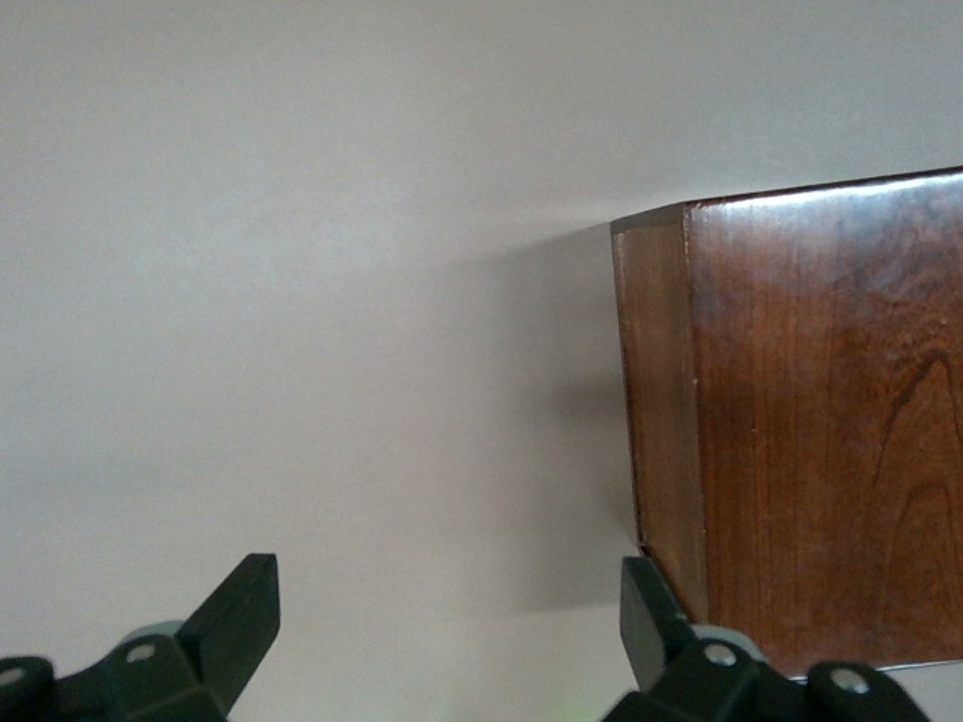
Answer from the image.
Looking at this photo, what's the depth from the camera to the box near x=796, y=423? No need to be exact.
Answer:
38 centimetres.
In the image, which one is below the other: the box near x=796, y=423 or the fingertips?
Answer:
In the image, the fingertips are below the box near x=796, y=423.
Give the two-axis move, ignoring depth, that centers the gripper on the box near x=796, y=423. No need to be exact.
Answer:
22 centimetres to the right / 1 centimetre up.
